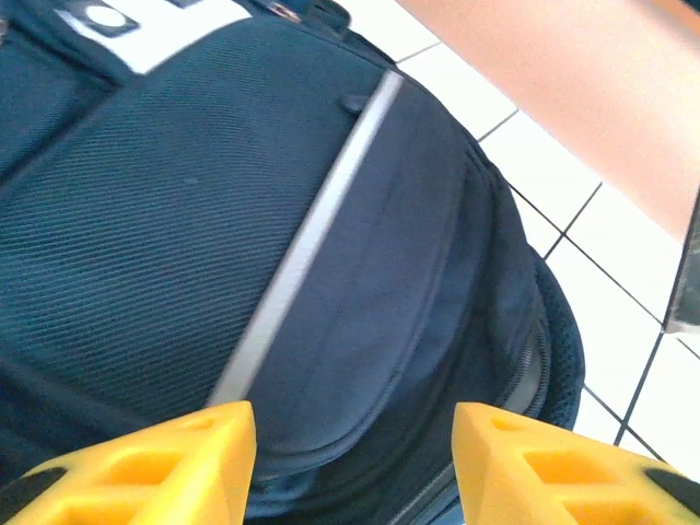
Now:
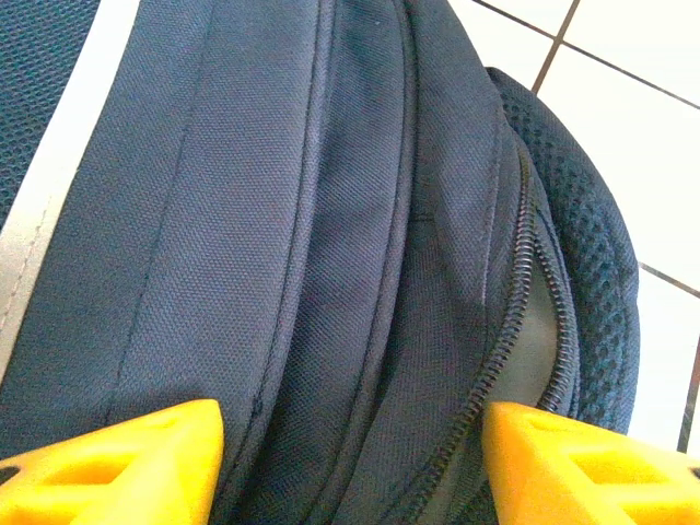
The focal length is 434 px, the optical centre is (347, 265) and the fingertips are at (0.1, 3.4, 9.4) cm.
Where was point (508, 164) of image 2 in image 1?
[532, 295]
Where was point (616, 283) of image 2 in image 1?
[572, 376]
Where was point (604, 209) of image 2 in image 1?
[574, 337]
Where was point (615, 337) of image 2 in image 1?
[566, 402]
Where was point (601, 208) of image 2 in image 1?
[573, 336]
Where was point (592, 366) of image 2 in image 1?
[552, 416]
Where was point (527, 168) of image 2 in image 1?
[540, 302]
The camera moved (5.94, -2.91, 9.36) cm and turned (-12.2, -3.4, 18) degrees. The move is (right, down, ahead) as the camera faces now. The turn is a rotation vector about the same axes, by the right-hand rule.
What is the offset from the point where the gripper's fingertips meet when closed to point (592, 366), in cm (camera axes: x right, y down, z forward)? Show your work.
Same point in image 1: (552, 416)
Lens distortion: small
Corrected for the turn = (552, 416) rotated by (12.2, 3.4, -18) degrees = (599, 250)
Shift in y = 250 - 366 = -116 px
Pixels from centre = 250 - 265 = -15 px
Depth = (focal length * move down - pixels from centre * move ahead) / shift = (434 * (-2.91) - (-15) * 9.36) / (-116) = (-1262.94 - (-140.4)) / (-116) = -1122.54 / (-116) = 9.7 cm
Right of the camera = (x - centre x) * depth / focal length = (592 - 347) * 9.7 / 434 = 5.5 cm
Down from the camera = (y - centre y) * depth / focal length = (366 - 265) * 9.7 / 434 = 2.3 cm
From the fingertips = (right, down, depth) - fingertips = (5.5, 2.3, 9.7) - (0.1, 3.4, 9.4) = (5.4, -1.1, 0.3) cm
Would the fingertips close on that exact spot? no
